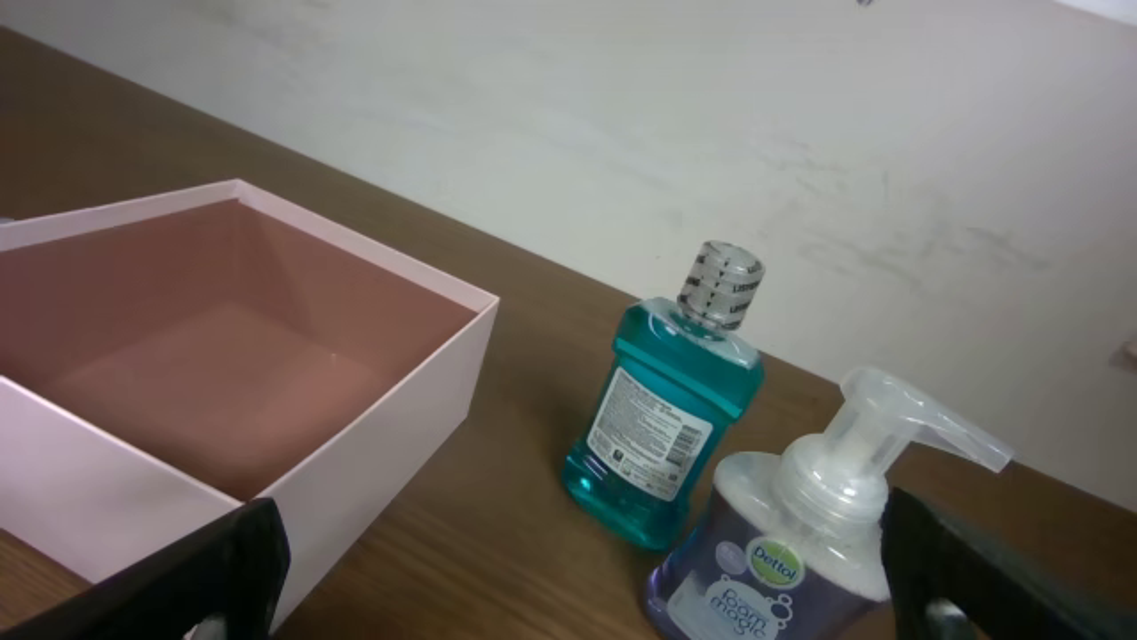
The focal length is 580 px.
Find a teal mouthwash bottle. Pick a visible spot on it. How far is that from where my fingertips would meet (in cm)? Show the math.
Where the fingertips would meet: at (562, 529), depth ~ 9.5 cm
Teal mouthwash bottle: at (684, 379), depth ~ 28.2 cm
Forward = object depth - fingertip depth = 28.2 - 9.5 = 18.7 cm
Right of the fingertips ~ 5.9 cm
Down from the fingertips ~ -0.5 cm
Total distance = sqrt(forward**2 + right**2 + down**2) = sqrt(18.7**2 + 5.9**2 + (-0.5)**2) = 19.6 cm
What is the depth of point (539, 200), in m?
0.635
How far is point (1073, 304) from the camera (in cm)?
51.2
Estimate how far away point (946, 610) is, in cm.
8.0
